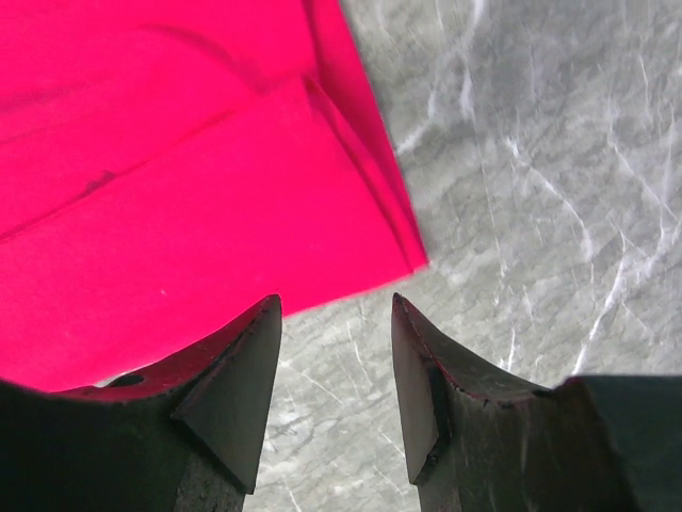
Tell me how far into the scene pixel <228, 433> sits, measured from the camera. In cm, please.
Approximately 8.7 cm
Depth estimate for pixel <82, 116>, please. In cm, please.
Approximately 18.3 cm
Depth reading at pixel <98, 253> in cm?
Approximately 21.4 cm
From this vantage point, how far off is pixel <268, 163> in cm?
Approximately 19.8 cm
